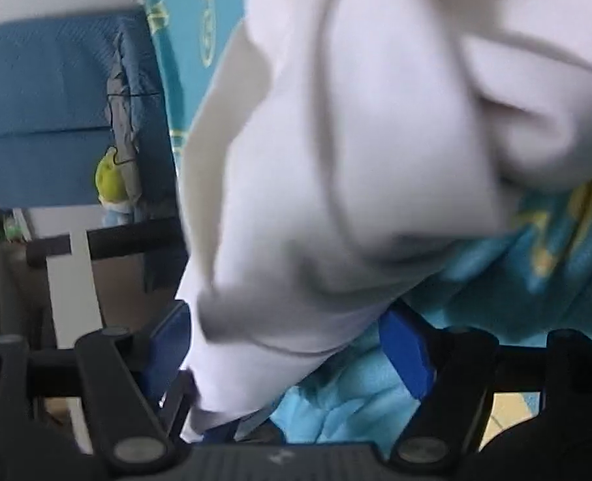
distance camera to point column 138, row 83: 38.5 inches
point column 140, row 279 depth estimate: 56.5 inches
3D distance between point column 76, row 296 and point column 521, row 465: 33.4 inches
camera depth of point column 86, row 190: 59.8 inches
